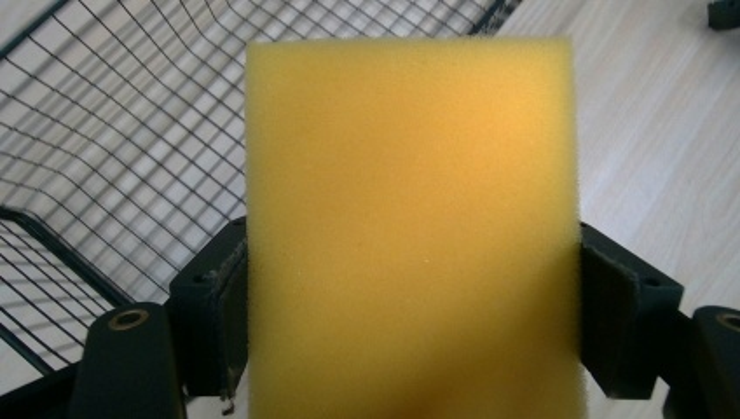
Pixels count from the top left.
3D distance between the spot at pixel <77, 224> and the sponge at <411, 229> = 22 cm
camera-to-sponge at <411, 229> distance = 8 cm
camera-to-spot at pixel <472, 34> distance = 25 cm
depth at the spot at pixel <737, 250> = 23 cm
